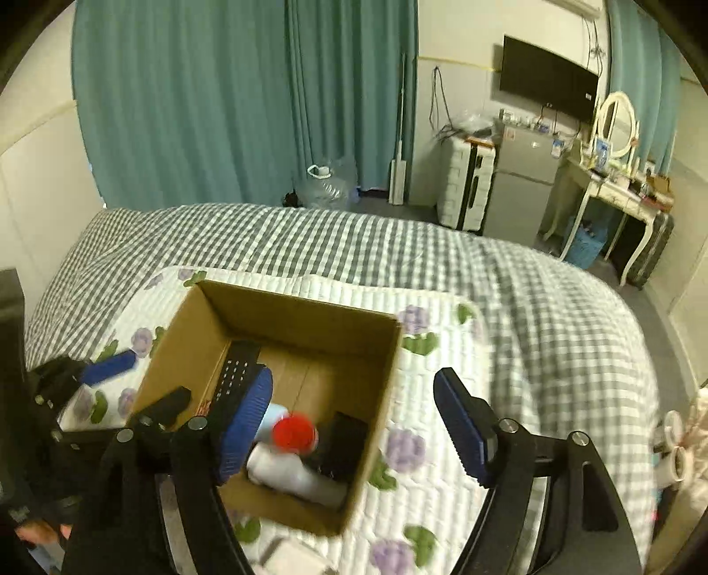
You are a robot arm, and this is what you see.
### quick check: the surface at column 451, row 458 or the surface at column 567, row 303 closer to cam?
surface at column 451, row 458

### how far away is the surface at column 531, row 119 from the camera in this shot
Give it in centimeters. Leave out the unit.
118.1

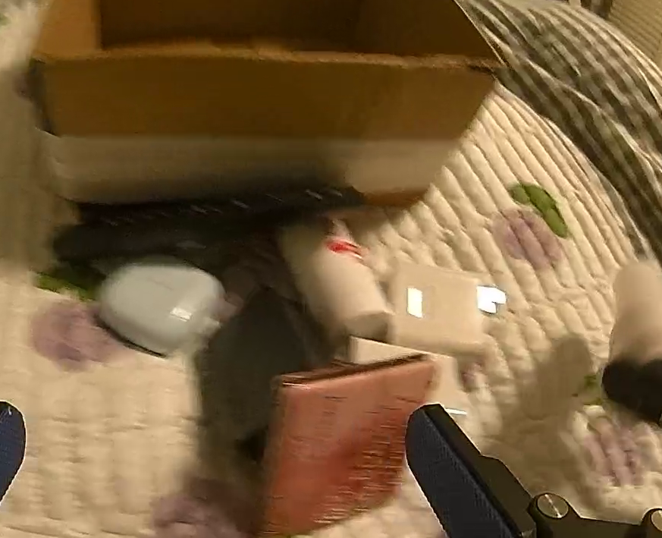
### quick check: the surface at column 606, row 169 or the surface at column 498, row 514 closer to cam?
surface at column 498, row 514

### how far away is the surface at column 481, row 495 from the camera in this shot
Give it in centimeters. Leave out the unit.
8.0

